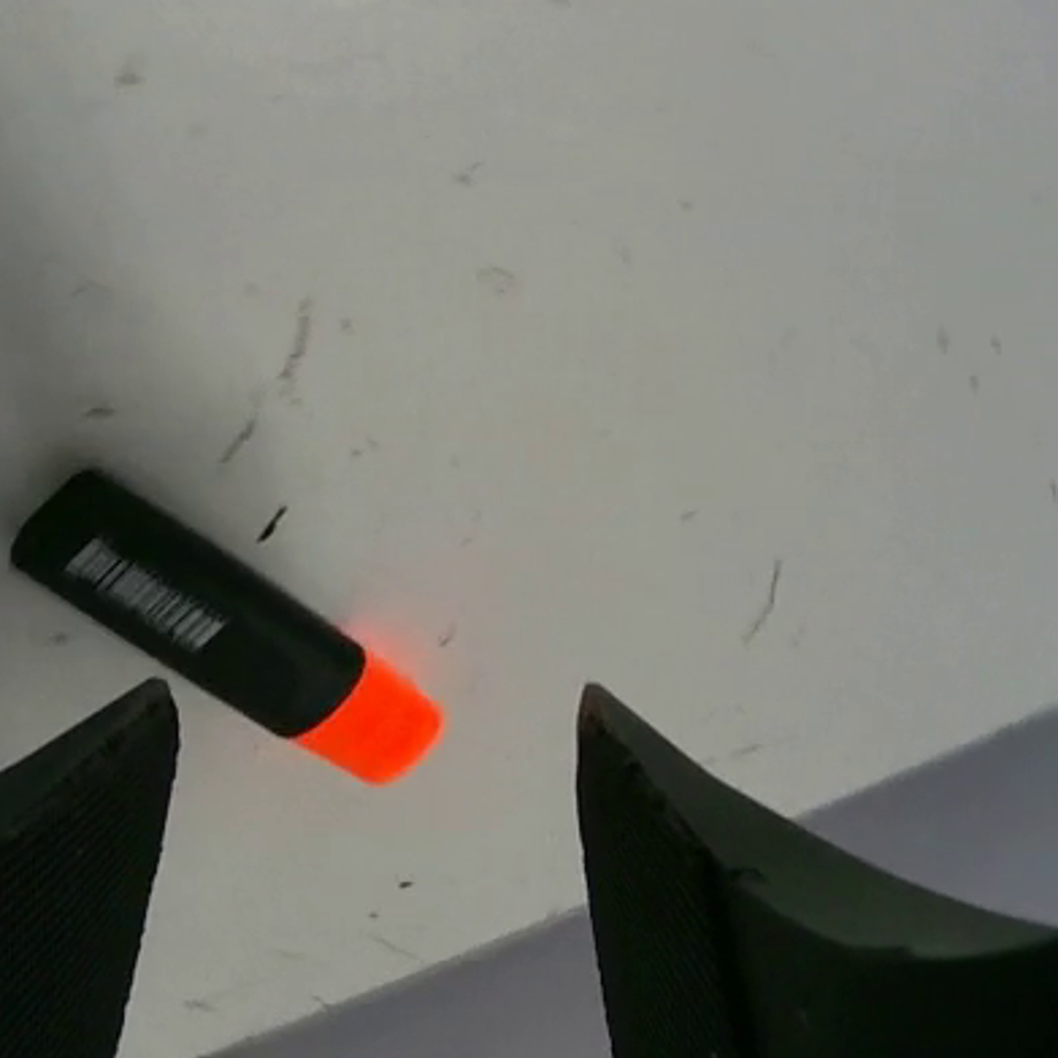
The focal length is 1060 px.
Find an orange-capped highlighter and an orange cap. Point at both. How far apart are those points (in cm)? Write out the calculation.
Orange-capped highlighter: pixel (155, 583), depth: about 19.3 cm
Orange cap: pixel (382, 726), depth: about 23.9 cm
Offset in the image plane: about 5.1 cm
Depth offset = 23.9 - 19.3 = 4.6 cm
Straight-line distance = sqrt(offset in the image plane^2 + depth offset^2) = sqrt(5.1^2 + 4.6^2) = 6.9 cm
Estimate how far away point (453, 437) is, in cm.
21.3
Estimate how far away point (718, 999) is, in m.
0.079
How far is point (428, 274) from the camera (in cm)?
18.9
